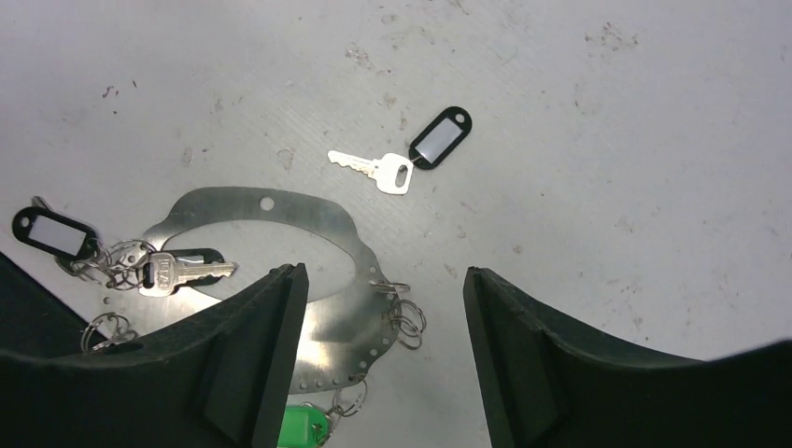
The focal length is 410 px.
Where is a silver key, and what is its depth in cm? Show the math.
Location: (380, 168)
Opposite edges: (329, 158), (410, 178)
Size in the image = sqrt((410 - 329)^2 + (178 - 158)^2) = 83 px
Real size: about 5.2 cm
Depth = focal length * real size / size in the image = 410 * 5.2 / 83 = 25.7 cm
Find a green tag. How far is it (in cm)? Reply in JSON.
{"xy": [306, 422], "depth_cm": 22.5}
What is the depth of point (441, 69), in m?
0.262
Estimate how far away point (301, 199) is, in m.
0.246
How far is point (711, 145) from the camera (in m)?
0.271
